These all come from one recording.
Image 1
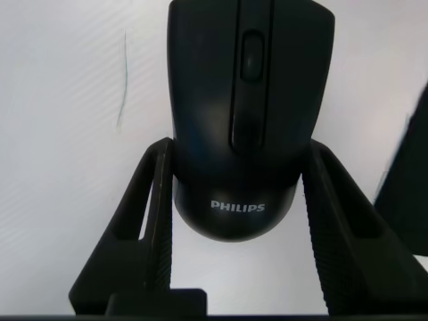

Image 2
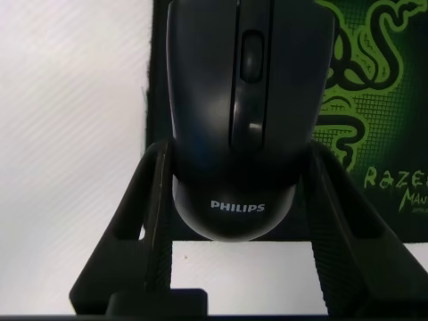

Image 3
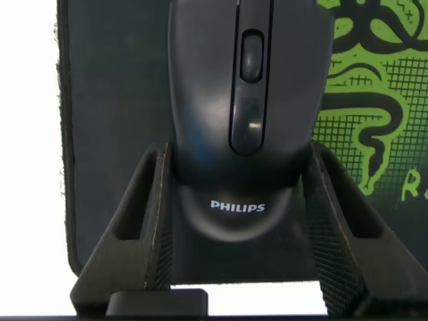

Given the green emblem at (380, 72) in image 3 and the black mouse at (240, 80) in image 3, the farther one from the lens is the green emblem.
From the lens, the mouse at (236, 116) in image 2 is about 95 millimetres away.
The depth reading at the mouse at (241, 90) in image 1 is 92 millimetres.
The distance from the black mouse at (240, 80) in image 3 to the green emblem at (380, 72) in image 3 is 97 millimetres.
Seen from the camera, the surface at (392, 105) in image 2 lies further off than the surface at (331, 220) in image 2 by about 145 millimetres.
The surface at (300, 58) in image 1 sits 93 millimetres from the camera.
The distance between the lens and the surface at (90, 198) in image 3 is 144 millimetres.
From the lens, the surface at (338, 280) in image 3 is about 82 millimetres away.
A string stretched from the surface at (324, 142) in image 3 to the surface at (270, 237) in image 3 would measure 60 millimetres.
